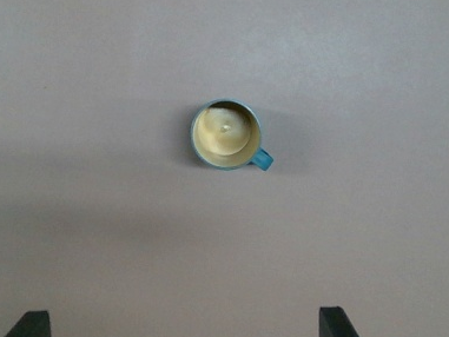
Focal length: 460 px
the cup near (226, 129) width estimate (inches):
4
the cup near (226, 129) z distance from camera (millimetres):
619
